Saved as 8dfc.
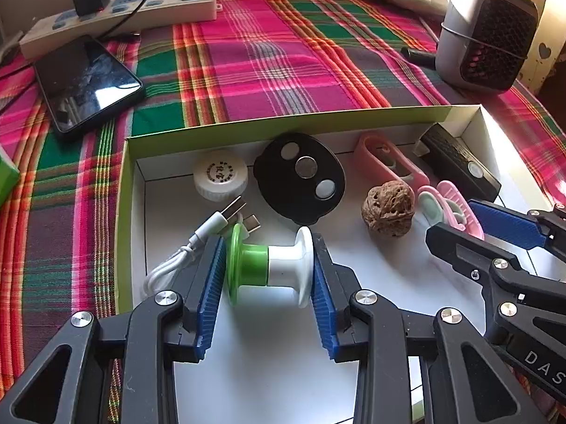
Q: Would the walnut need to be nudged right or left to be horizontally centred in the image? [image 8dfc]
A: left
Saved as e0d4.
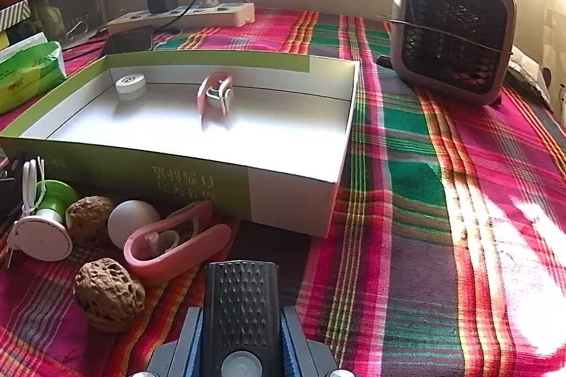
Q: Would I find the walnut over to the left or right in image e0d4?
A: left
